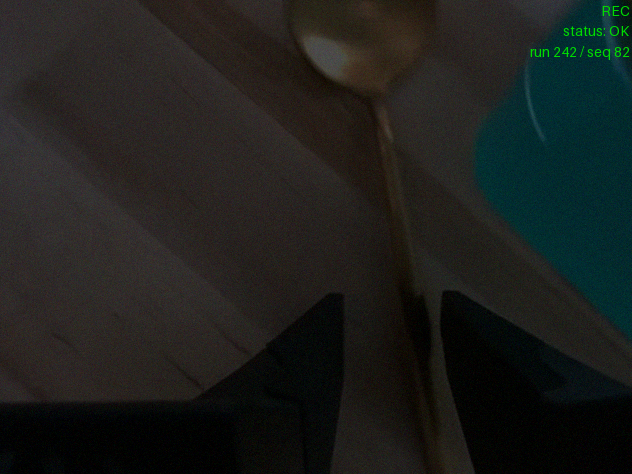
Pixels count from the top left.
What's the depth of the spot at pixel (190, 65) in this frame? around 12.0 centimetres
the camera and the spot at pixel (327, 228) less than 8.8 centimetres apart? no
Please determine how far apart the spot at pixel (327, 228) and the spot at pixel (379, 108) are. around 3.7 centimetres
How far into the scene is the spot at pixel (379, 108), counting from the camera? around 12.0 centimetres
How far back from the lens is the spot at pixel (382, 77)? around 11.8 centimetres
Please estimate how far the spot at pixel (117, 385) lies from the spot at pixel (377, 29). around 11.6 centimetres
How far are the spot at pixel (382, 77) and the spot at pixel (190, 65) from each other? around 5.3 centimetres
